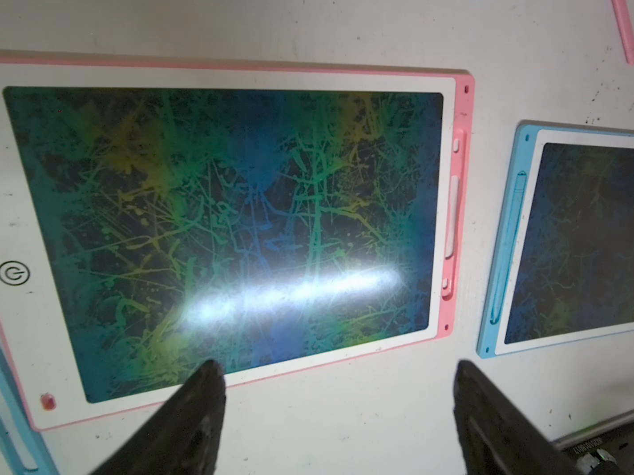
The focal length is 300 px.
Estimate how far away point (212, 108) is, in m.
0.163
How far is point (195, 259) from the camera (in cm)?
17.8
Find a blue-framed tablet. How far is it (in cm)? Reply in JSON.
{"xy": [615, 200], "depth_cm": 26.8}
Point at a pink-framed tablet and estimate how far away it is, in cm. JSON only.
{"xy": [199, 211], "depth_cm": 17.3}
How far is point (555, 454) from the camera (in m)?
0.061
